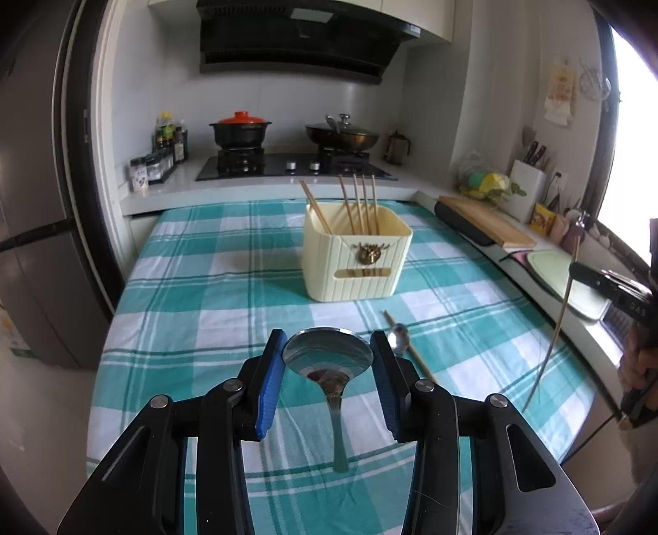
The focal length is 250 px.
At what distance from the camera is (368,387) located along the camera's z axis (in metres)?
0.300

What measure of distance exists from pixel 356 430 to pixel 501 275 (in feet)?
1.839

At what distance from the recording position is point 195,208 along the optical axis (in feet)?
2.185

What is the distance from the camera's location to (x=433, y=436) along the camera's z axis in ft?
0.166

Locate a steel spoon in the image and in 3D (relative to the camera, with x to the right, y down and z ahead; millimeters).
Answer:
(327, 357), at (0, 38, 110)

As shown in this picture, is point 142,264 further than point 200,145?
No

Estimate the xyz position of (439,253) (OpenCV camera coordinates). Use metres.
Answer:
(0.290, -0.049, 0.610)

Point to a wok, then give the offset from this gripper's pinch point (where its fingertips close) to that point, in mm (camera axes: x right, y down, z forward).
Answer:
(341, 137), offset (55, -550, 743)

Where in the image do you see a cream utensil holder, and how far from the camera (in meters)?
(355, 257), 0.378 meters

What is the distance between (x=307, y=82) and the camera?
100.5cm

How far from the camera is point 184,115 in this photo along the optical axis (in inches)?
35.53

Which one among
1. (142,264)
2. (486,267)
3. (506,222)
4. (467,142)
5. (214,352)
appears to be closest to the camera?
(214,352)

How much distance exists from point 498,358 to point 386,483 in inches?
11.17

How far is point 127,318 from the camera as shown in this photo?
1.052 ft

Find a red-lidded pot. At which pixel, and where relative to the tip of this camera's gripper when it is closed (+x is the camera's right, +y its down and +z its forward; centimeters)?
(241, 129), offset (-31.3, -55.7, 65.7)

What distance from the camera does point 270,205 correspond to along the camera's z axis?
0.720m

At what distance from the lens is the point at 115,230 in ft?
1.841

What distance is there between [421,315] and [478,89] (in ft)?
3.514

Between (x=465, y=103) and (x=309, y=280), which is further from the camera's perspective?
(x=465, y=103)

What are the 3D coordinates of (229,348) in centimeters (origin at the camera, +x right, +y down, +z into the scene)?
(-13.5, 10.4, 32.2)

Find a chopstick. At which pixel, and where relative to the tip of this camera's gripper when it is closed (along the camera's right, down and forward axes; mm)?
(421, 361), offset (137, 93, 205)

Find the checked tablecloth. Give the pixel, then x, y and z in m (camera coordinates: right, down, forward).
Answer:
[214,304], at (-0.183, 0.052, 0.384)

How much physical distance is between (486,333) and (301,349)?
424 millimetres
